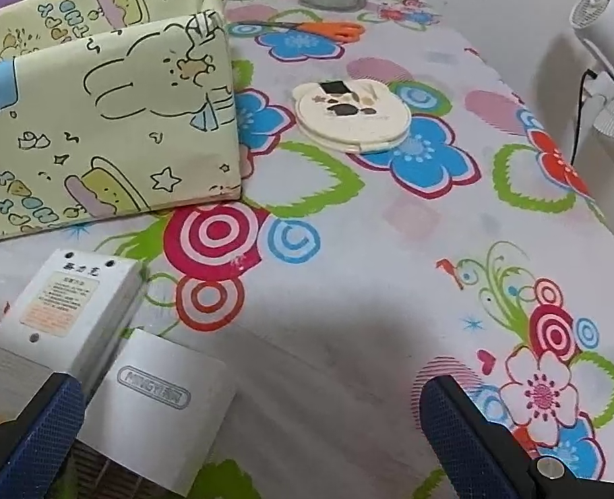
<question>How far is the spot at pixel (307, 69) beyond the spot at pixel (326, 460) as seen from the camera? Report lengths in millimetres.</question>
<answer>175</answer>
<question>What distance separates the spot at pixel (89, 250) from the spot at pixel (307, 69)? Report lengths in millimetres.</question>
<answer>217</answer>
<question>So which is further, the spot at pixel (89, 250) or the spot at pixel (137, 342)?</question>
<answer>spot at pixel (89, 250)</answer>
